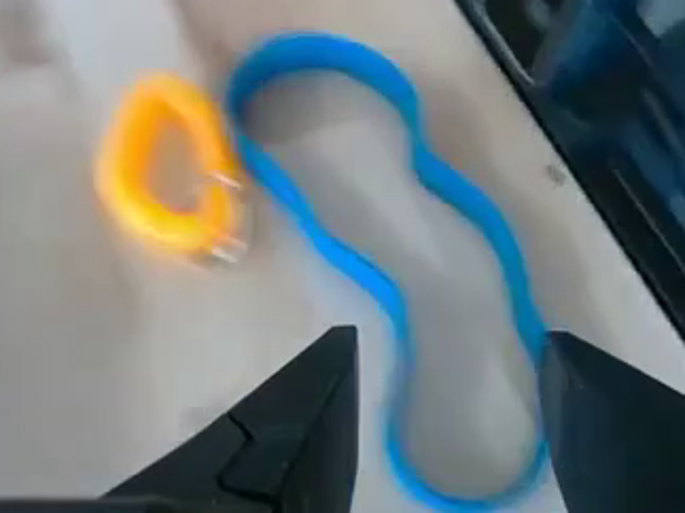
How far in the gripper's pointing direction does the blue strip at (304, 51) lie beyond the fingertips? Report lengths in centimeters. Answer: around 13.4 centimetres
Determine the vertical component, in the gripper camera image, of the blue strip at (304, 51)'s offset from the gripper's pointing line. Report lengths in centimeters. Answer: up by 4.0 centimetres
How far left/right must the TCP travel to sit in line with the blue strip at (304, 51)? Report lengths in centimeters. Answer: left by 3.7 centimetres
